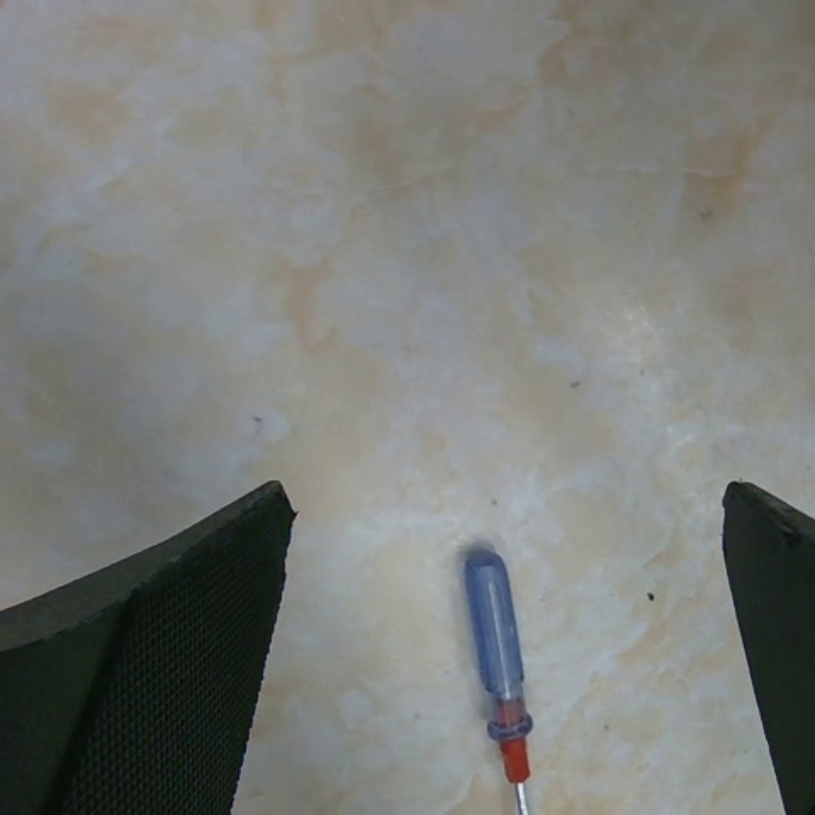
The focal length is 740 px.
Looking at the image, how far left or right of the fingertips is the screwdriver? Reply in plain English.
Answer: 0.9 centimeters to the left, roughly.
From the tips of the fingers, how far forward along the approach axis is the screwdriver? Reply in plain English.
Answer: 6.6 centimeters forward.
